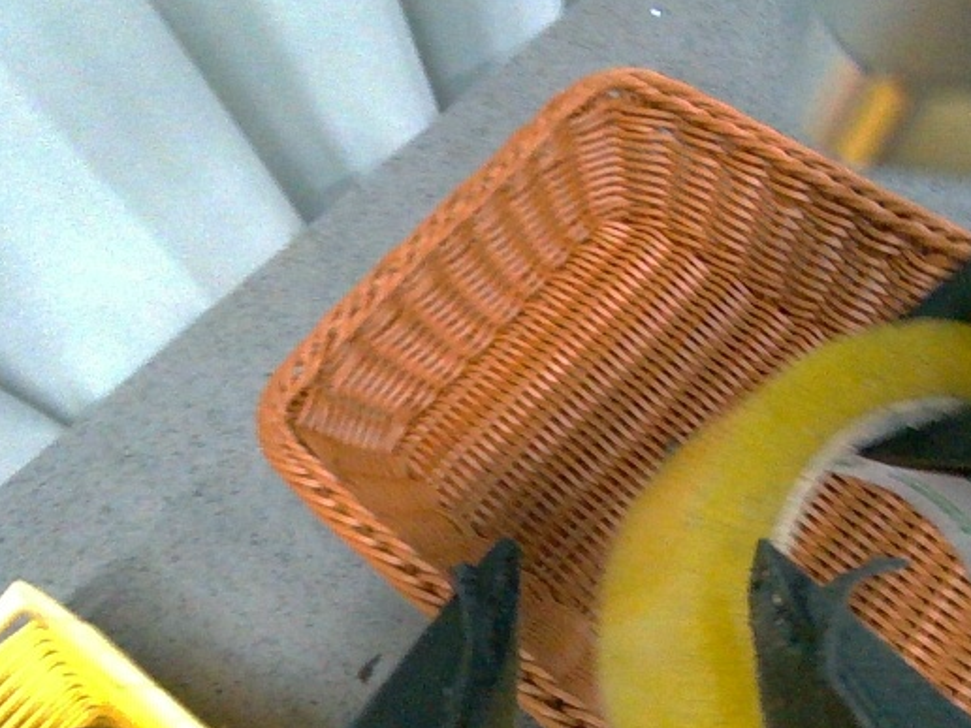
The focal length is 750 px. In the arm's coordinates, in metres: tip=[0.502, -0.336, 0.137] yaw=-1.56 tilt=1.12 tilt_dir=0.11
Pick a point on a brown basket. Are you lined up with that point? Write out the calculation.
Brown basket: pixel (652, 249)
Spot straight below the gripper: (637, 604)
Gap right in the picture ≈ 0.007 m
Gap up in the picture ≈ 0.237 m
Picture right, in the arm's axes = (cos(yaw), sin(yaw)) = (cos(-1.56), sin(-1.56)) = (0.011, -1.000)
Picture up, in the arm's axes = (-sin(yaw), cos(yaw)) = (1.000, 0.011)
Move = gap right × picture right + gap up × picture up = 0.007 × (0.011, -1.000) + 0.237 × (1.000, 0.011) = (0.237, -0.004) m
Goal = tip + move = (0.502, -0.336) + (0.237, -0.004) = (0.739, -0.340) m
Length of the move = √(0.237² + (-0.004)²) = 0.237 m
Lined up (within 0.02 m)? 0.237 ≥ 0.02, so no
